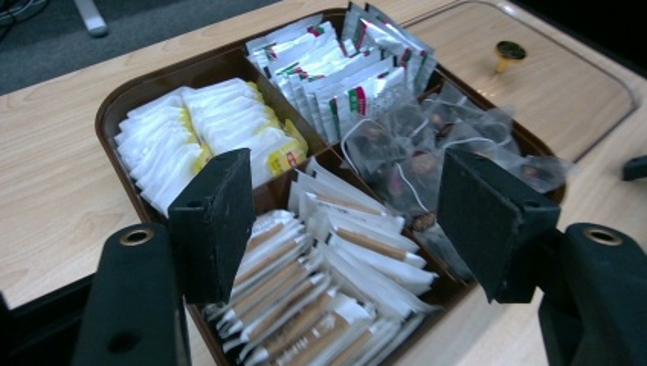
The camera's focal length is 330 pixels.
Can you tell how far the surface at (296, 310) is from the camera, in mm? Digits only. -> 177
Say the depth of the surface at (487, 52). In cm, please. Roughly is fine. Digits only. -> 40
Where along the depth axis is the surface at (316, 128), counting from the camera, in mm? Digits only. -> 269
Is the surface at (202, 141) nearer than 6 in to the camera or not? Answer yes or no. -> no
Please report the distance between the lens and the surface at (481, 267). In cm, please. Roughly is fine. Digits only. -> 9
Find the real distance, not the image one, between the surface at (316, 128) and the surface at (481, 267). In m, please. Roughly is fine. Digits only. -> 0.20
